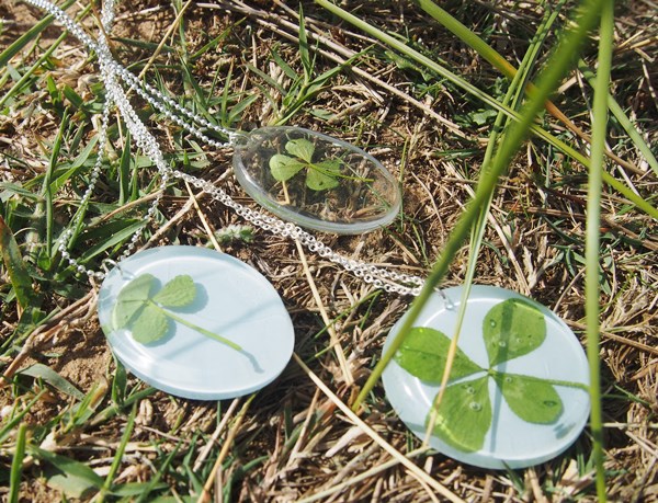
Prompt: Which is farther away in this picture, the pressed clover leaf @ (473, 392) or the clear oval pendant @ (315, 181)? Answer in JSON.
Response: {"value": "clear oval pendant"}

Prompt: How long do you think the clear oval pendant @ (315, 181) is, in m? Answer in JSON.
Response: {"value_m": 0.028}

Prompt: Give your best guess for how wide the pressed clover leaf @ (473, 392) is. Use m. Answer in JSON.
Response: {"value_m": 0.024}

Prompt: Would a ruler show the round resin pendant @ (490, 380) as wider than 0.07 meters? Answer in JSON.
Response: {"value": false}

